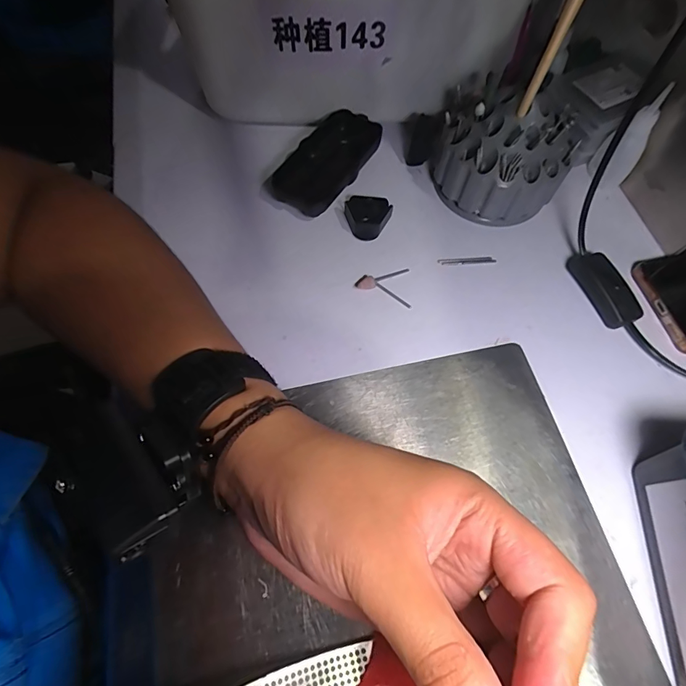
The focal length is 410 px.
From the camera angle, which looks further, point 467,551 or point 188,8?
point 188,8

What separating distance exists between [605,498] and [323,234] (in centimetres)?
27.2

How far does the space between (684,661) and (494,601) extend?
14.9 centimetres

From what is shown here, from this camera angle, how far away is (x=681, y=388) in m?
0.289

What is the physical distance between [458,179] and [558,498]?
242 millimetres

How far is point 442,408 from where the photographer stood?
281mm

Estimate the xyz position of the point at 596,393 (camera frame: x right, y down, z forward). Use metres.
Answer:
(0.178, 0.036, 0.288)

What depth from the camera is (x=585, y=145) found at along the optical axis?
35.1 cm

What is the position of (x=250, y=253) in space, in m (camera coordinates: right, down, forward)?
(-0.076, -0.074, 0.336)

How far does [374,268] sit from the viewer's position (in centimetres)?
32.6

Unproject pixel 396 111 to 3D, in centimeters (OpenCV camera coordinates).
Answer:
(4.9, -21.2, 37.2)

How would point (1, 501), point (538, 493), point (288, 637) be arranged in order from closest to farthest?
point (288, 637) < point (538, 493) < point (1, 501)

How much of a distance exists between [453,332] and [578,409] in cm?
9.9

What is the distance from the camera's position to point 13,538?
296 mm

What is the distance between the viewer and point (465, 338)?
0.998 ft

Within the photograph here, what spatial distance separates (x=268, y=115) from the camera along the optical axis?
1.233 ft

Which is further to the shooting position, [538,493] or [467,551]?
[538,493]

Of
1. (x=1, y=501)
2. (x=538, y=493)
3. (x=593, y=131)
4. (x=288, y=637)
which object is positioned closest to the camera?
(x=288, y=637)

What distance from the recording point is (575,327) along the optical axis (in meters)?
0.307

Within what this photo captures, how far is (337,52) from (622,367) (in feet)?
1.061

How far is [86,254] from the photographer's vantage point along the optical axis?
9.00 inches

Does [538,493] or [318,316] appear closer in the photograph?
[538,493]

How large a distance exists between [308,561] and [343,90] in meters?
0.361
